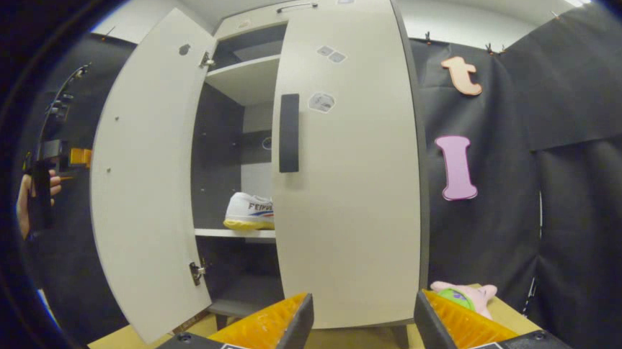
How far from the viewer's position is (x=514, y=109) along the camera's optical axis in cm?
75.0

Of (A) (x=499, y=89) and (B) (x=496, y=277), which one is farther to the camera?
(A) (x=499, y=89)

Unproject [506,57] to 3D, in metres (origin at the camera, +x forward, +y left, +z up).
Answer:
(0.748, -0.975, 0.807)

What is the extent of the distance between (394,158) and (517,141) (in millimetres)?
875

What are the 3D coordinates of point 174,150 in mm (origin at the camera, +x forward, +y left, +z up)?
(433, 300, 71)

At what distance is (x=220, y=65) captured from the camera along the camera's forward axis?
57.7 cm

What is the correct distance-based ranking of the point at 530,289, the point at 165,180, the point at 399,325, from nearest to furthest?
the point at 399,325, the point at 165,180, the point at 530,289

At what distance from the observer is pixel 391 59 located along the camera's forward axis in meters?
0.396

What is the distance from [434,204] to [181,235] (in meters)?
0.877

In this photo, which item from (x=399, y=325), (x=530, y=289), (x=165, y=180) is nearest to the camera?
(x=399, y=325)

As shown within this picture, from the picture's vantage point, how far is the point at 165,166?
406 mm

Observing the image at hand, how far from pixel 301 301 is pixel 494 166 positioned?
1026mm

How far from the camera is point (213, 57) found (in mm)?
537

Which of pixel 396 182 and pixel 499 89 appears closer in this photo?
pixel 396 182

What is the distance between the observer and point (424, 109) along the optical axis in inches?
35.02

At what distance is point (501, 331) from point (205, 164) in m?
0.632

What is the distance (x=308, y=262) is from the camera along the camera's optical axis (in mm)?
360

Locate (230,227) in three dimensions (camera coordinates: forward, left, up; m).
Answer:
(0.422, 0.161, -0.111)

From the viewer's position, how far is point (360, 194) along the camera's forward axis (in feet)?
1.210

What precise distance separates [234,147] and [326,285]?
550 mm

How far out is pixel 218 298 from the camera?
471 mm

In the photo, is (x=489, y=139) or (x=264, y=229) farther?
(x=489, y=139)

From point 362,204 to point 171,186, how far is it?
387mm
